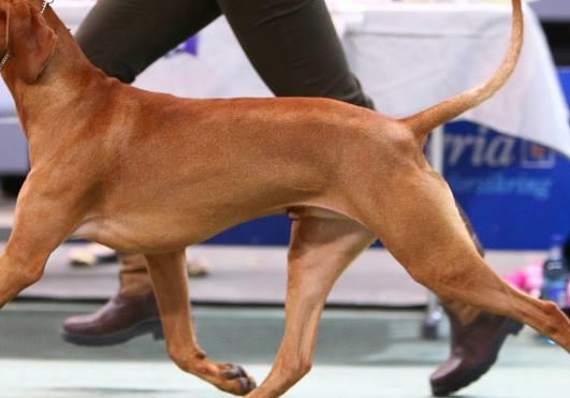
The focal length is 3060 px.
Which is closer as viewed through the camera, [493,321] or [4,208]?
[493,321]

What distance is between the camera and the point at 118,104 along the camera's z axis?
5.98 m

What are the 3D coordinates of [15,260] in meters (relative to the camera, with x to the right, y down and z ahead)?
(-0.51, 0.11, 5.73)

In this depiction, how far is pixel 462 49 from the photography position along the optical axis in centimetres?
867

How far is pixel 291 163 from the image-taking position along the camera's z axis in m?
5.75

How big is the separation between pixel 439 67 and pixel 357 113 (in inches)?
113

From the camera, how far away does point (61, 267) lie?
38.7ft

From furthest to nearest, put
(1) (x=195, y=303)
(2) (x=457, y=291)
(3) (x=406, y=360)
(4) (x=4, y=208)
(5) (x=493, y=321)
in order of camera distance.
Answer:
(4) (x=4, y=208), (1) (x=195, y=303), (3) (x=406, y=360), (5) (x=493, y=321), (2) (x=457, y=291)

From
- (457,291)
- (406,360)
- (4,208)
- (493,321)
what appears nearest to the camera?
(457,291)

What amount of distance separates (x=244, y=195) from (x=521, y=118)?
9.91ft

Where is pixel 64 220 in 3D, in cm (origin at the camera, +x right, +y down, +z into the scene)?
(-42, 4, 582)

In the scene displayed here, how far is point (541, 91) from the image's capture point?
28.7ft

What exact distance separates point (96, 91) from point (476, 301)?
34.3 inches

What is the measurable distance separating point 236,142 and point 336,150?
0.71 feet

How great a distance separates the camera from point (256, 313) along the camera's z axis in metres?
9.82

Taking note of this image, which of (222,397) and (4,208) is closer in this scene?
(222,397)

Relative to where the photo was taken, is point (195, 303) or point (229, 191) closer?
point (229, 191)

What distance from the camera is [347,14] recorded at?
864 centimetres

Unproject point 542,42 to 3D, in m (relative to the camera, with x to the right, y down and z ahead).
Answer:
(0.75, -0.46, 8.90)

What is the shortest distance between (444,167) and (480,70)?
6.22 feet

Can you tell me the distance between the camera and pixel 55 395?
23.3 feet

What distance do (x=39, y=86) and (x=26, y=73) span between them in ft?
0.19

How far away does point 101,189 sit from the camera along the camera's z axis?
5.90 m
